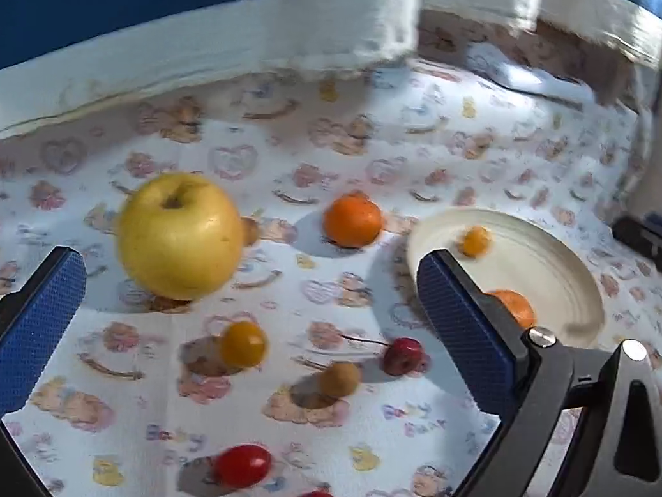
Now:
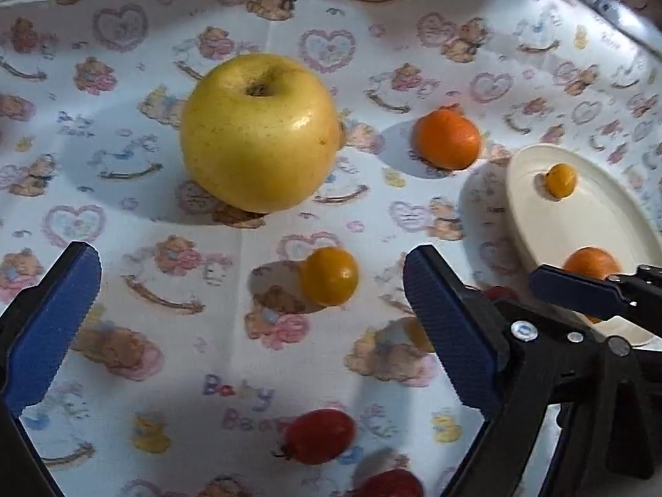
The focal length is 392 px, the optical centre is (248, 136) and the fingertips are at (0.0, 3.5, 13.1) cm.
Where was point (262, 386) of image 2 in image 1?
[194, 432]
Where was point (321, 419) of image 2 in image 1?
[242, 454]
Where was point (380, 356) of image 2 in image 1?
[295, 405]
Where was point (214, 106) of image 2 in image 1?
[136, 218]
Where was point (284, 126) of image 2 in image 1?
[190, 230]
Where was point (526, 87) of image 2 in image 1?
[423, 162]
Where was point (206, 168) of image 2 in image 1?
[136, 268]
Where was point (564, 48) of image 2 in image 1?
[453, 121]
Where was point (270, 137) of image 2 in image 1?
[180, 240]
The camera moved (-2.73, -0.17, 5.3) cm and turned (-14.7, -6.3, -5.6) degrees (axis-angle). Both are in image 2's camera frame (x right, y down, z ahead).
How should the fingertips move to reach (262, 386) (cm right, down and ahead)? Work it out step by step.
In image 1: (194, 432)
Lens distortion: too large to triangulate
Depth by eye ~ 14.4 cm
Right of the camera ~ 0.6 cm
Down from the camera ~ 10.7 cm
Offset = (right, down, depth) - fingertips = (0.6, 10.7, 14.4) - (0.0, 3.5, 13.1) = (0.6, 7.2, 1.3) cm
Would the fingertips close on that exact spot? no
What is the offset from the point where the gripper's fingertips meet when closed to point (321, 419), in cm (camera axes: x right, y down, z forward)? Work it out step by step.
In image 1: (242, 454)
Lens distortion: too large to triangulate
Depth by eye ~ 12.0 cm
Right of the camera ~ 2.8 cm
Down from the camera ~ 10.8 cm
Offset = (right, down, depth) - fingertips = (2.8, 10.8, 12.0) - (0.0, 3.5, 13.1) = (2.8, 7.3, -1.1) cm
Would the fingertips close on that exact spot? no
